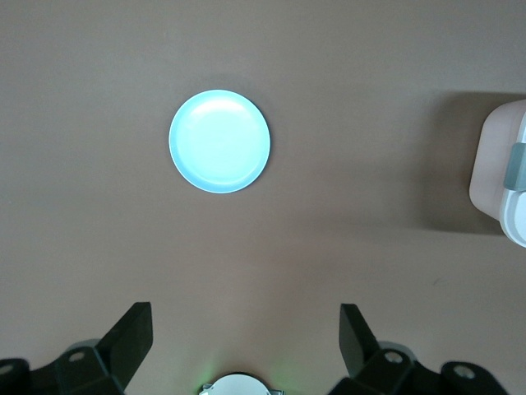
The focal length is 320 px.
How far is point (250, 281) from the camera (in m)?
0.66
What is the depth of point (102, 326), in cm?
70.9
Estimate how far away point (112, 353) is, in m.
0.12
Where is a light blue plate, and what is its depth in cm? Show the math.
Location: (219, 136)
Edges: (182, 104), (256, 178)
Size in pixels = sqrt((256 - 182)**2 + (178 - 104)**2) = 105 px
Physical size ~ 18.5 cm
Distance = focal length * physical size / size in pixels = 320 * 18.5 / 105 = 56.4 cm
